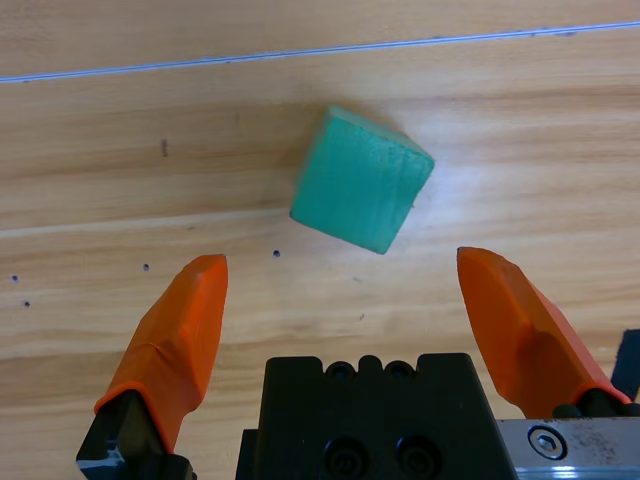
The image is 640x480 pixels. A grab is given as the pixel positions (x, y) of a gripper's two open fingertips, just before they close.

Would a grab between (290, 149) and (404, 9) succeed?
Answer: No

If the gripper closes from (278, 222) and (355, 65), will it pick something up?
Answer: Yes

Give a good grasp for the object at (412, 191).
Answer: [[326, 249], [383, 70]]

